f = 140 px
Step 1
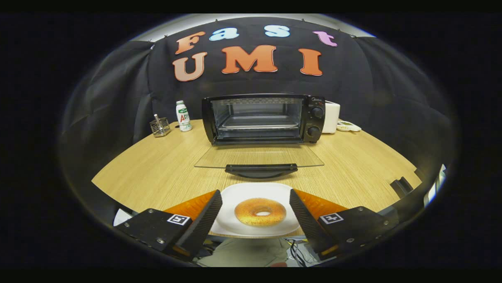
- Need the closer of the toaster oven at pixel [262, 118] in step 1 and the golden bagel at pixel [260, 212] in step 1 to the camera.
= golden bagel
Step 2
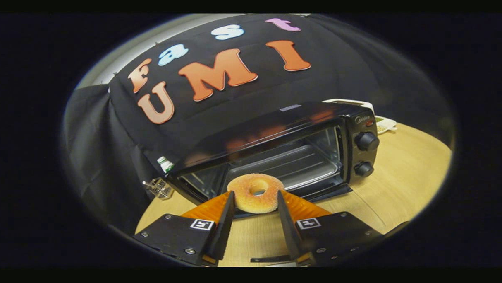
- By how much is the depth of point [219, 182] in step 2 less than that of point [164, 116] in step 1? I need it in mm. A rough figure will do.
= 695
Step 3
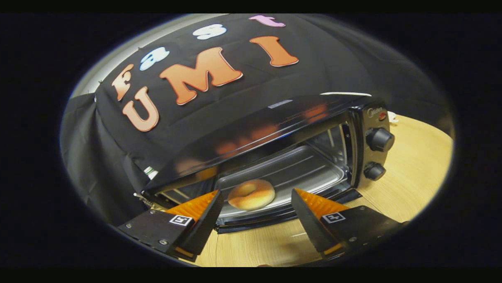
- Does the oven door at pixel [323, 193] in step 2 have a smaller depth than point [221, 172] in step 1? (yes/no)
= Yes.
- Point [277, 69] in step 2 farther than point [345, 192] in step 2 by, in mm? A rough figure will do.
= 405
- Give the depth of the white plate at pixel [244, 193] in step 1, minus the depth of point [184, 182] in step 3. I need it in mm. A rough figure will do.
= 103
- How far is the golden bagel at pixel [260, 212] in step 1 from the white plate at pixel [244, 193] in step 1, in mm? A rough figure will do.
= 56
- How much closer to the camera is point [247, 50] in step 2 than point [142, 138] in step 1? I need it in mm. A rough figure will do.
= 365
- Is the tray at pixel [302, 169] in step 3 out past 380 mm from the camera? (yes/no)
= No.
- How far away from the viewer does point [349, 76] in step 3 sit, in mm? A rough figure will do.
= 550
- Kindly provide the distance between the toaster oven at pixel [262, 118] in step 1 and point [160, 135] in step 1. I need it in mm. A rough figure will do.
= 537
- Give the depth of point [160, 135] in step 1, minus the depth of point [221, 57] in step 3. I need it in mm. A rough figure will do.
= 81
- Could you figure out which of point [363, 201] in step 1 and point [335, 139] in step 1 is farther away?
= point [335, 139] in step 1
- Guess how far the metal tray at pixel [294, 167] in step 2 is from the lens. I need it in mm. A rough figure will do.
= 271
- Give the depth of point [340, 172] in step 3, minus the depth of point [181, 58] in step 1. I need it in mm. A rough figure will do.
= -574
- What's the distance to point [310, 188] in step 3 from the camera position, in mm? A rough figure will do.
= 176
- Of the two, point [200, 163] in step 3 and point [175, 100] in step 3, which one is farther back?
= point [175, 100] in step 3
